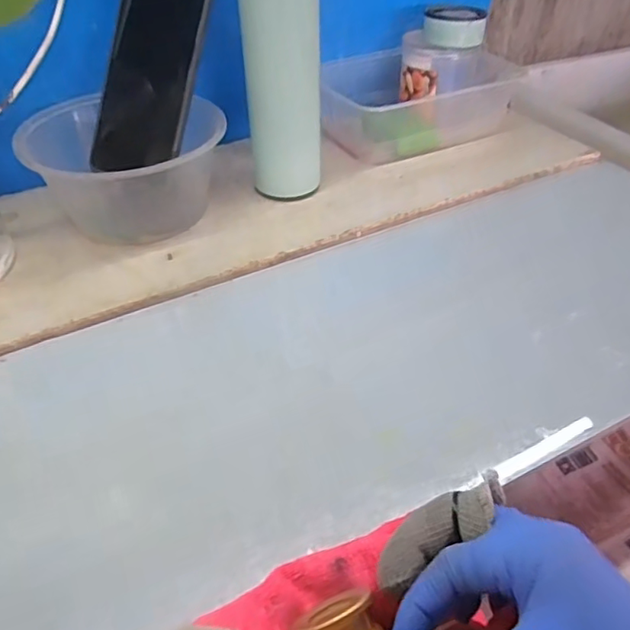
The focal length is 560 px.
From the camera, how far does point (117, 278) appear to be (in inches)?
17.34

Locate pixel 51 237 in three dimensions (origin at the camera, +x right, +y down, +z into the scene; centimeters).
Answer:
(-22.4, -6.6, 47.5)

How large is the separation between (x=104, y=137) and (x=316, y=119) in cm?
18.0

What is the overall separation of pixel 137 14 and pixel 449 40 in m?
0.313

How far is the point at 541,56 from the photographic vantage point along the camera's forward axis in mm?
794

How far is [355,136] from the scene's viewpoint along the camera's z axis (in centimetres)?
58.9

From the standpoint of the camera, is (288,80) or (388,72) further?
(388,72)

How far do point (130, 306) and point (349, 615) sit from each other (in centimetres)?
27.9

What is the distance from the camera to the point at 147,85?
0.452 metres

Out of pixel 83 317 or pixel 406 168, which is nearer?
pixel 83 317

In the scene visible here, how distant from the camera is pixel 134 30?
1.423 ft

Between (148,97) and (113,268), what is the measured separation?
142mm

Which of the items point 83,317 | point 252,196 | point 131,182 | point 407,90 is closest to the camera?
point 83,317

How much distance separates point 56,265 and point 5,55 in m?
0.170

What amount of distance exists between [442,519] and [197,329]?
0.370 meters

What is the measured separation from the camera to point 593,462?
45.8cm

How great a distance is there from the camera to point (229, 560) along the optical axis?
0.549m

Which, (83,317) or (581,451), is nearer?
(83,317)

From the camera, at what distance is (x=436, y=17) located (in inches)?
22.57

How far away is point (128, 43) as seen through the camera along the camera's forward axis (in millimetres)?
435

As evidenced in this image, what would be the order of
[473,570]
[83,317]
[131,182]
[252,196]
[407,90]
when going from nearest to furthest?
[473,570], [83,317], [131,182], [252,196], [407,90]

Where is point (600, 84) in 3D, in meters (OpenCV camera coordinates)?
(0.435, -0.351, 0.852)

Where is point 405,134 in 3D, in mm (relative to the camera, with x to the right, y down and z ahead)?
(93, -186, 578)
